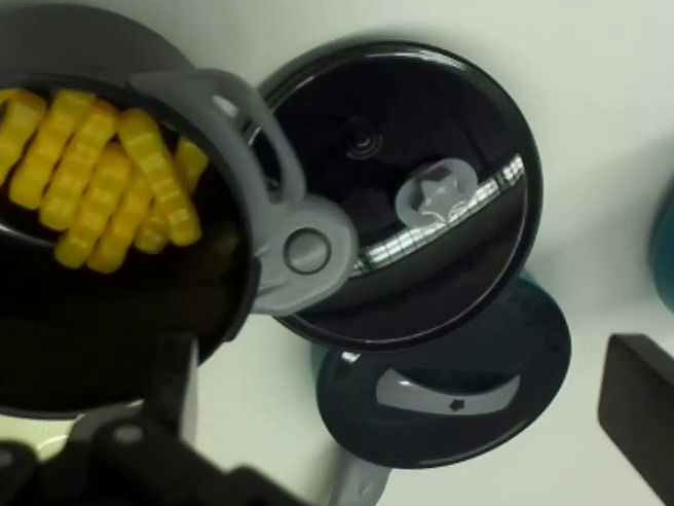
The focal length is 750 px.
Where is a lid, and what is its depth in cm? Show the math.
Pixel: (422, 404)
Opposite edges: (328, 430), (570, 341)
Span in pixels = √((570 − 328)² + (430 − 341)²) = 258 px
Physical span ≈ 11.3 cm
Depth = focal length × physical span / span in pixels = 750 × 11.3 / 258 = 32.8 cm
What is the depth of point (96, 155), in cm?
26.8
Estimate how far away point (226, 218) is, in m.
0.251
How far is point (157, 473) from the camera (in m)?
0.105
